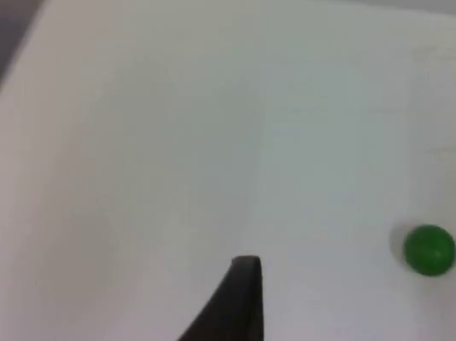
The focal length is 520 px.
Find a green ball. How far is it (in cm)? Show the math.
Location: (429, 246)
Edge pixels: (430, 225), (430, 275)
Apparent span = 275 − 225 = 50 px
Real span ≈ 4.2 cm
Distance from the camera = focal length × real span / apparent span = 520 × 4.2 / 50 = 43.7 cm
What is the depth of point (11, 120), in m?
0.501
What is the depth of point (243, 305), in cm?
12.5
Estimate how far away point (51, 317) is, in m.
0.412
